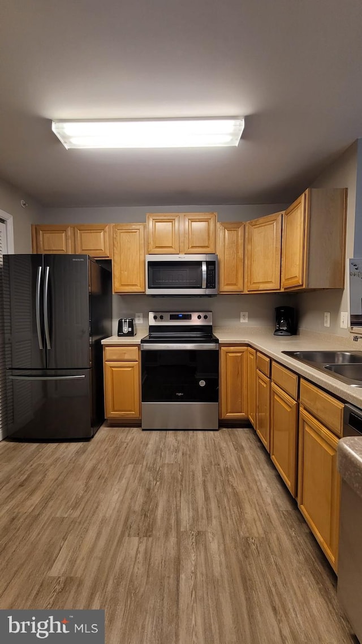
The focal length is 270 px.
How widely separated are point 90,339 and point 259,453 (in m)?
1.79

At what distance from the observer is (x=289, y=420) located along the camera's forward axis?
1.62 metres

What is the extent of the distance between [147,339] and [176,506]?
4.68ft

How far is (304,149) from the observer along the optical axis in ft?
6.75

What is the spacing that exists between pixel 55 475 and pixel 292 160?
3080mm

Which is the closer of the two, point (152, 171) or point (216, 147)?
point (216, 147)

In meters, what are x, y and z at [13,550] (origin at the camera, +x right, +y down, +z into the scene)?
(-0.84, 1.15, 1.35)

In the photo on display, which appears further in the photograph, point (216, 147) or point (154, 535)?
point (216, 147)

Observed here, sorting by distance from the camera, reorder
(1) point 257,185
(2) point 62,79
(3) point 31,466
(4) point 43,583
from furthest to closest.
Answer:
1. (1) point 257,185
2. (3) point 31,466
3. (2) point 62,79
4. (4) point 43,583

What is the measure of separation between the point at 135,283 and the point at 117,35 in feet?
6.33

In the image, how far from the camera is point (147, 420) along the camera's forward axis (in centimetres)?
268

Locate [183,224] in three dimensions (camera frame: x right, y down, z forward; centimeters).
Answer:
(3, -103, 283)

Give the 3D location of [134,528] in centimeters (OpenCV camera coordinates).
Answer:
(-26, 114, 147)

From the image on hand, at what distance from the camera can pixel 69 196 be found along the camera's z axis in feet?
9.73

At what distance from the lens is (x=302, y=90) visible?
4.84 ft

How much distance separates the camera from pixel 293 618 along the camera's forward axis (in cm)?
106

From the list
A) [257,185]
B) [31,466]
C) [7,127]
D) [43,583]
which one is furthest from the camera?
[257,185]

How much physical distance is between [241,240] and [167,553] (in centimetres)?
266

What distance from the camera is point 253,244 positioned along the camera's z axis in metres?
2.82

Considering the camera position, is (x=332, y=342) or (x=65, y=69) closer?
(x=65, y=69)

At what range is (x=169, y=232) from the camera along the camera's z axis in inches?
112

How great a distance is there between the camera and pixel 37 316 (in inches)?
94.4

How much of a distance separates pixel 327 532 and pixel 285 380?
0.76 metres
